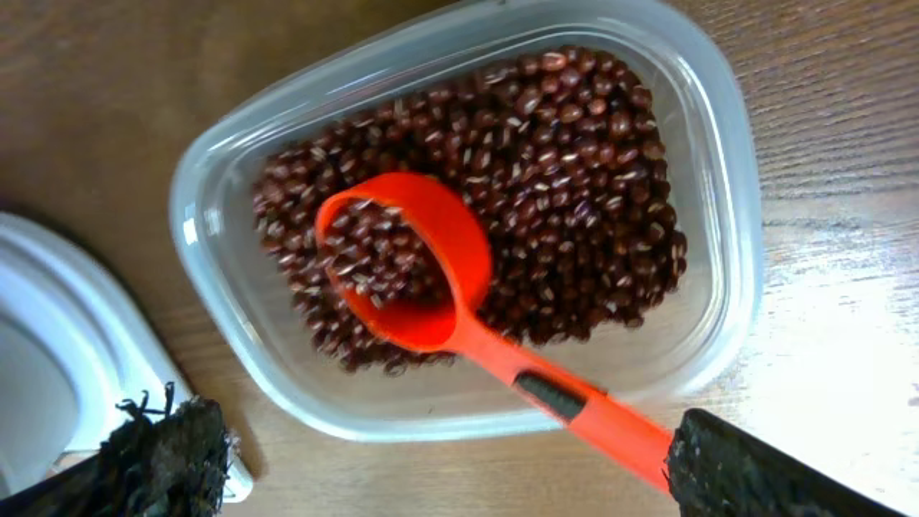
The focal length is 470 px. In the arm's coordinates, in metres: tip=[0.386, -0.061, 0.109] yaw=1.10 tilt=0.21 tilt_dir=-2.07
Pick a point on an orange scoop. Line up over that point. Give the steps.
Orange scoop: pixel (428, 329)
Spot straight below the gripper: (496, 292)
Gap right in the picture ≈ -0.023 m
Gap up in the picture ≈ -0.017 m
Picture right, in the arm's axes = (cos(yaw), sin(yaw)) = (cos(1.10), sin(1.10)) = (0.454, 0.891)
Picture up, in the arm's axes = (-sin(yaw), cos(yaw)) = (-0.891, 0.454)
Move = gap right × picture right + gap up × picture up = -0.023 × (0.454, 0.891) + (-0.017) × (-0.891, 0.454) = (0.005, -0.028) m
New position = tip + move = (0.386, -0.061) + (0.005, -0.028) = (0.391, -0.089) m
Distance to move = √(0.005² + (-0.028)²) = 0.028 m
Lined up to begin with (within 0.02 m)? 0.028 ≥ 0.02, so no
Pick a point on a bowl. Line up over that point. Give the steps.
Bowl: pixel (658, 361)
Spot straight below the gripper: (496, 292)
Gap right in the picture ≈ 0.049 m
Gap up in the picture ≈ -0.012 m
Picture right, in the arm's axes = (cos(yaw), sin(yaw)) = (cos(1.10), sin(1.10)) = (0.454, 0.891)
Picture up, in the arm's axes = (-sin(yaw), cos(yaw)) = (-0.891, 0.454)
Move = gap right × picture right + gap up × picture up = 0.049 × (0.454, 0.891) + (-0.012) × (-0.891, 0.454) = (0.033, 0.038) m
New position = tip + move = (0.386, -0.061) + (0.033, 0.038) = (0.419, -0.023) m
Distance to move = √(0.033² + 0.038²) = 0.050 m
Lined up to begin with (within 0.02 m)? 0.050 ≥ 0.02, so no
